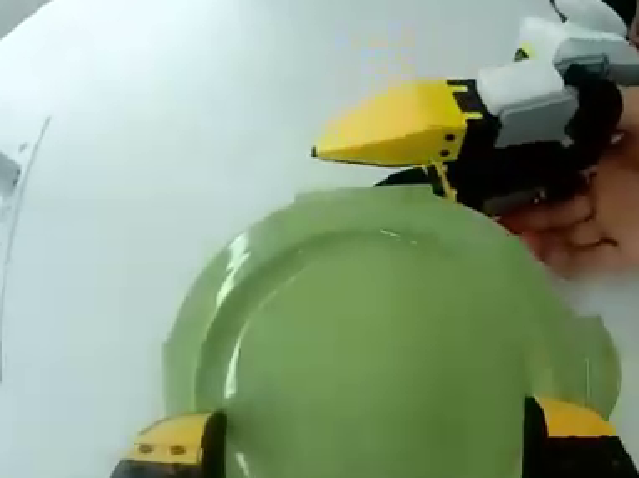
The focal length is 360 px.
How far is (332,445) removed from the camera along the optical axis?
0.108 metres

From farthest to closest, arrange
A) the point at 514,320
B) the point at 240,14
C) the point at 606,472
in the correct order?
1. the point at 240,14
2. the point at 514,320
3. the point at 606,472

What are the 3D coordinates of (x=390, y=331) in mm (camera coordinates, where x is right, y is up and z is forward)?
(24, -32, 116)

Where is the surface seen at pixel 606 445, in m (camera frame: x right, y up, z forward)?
(0.079, -0.058, 0.062)

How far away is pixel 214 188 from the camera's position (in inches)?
9.05

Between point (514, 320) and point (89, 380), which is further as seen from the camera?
point (89, 380)

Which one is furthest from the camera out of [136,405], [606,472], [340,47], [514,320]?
[340,47]

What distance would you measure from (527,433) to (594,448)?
2.5 centimetres

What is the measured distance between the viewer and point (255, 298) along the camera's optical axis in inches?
4.95

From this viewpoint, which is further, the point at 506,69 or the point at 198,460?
the point at 506,69

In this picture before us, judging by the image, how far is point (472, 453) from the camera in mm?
97

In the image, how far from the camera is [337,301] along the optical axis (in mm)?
122

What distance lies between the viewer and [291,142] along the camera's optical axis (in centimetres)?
23.2

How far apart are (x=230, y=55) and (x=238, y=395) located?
27.0cm

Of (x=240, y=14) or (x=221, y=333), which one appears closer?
(x=221, y=333)

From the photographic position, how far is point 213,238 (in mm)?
219

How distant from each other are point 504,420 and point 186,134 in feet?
0.875

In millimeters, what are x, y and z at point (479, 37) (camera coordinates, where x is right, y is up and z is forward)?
(128, 177, 245)

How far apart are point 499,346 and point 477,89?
0.314ft

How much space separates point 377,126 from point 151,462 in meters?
0.131

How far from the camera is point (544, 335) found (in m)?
0.104

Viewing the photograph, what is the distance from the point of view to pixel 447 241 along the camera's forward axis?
119 millimetres

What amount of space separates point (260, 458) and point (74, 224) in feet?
0.811
